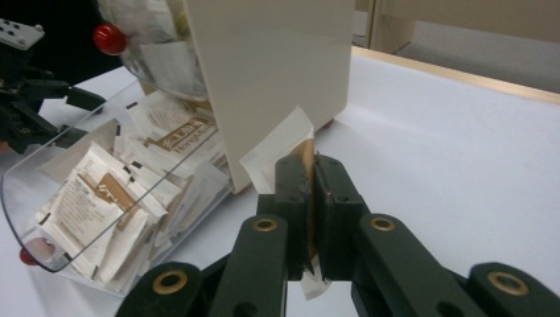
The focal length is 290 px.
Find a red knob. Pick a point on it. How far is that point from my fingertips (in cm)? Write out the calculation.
Where the fingertips would meet: pixel (302, 180), depth: about 11.2 cm
Red knob: pixel (110, 38), depth: about 16.9 cm
Ahead = object depth - fingertip depth = 16.9 - 11.2 = 5.7 cm
Right of the fingertips: about -10.9 cm
Down from the fingertips: about -8.0 cm
Total distance = sqrt(ahead^2 + right^2 + down^2) = sqrt(5.7^2 + (-10.9)^2 + (-8.0)^2) = 14.7 cm
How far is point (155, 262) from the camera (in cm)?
19.7
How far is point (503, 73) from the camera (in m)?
1.766
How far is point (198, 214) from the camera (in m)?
0.211
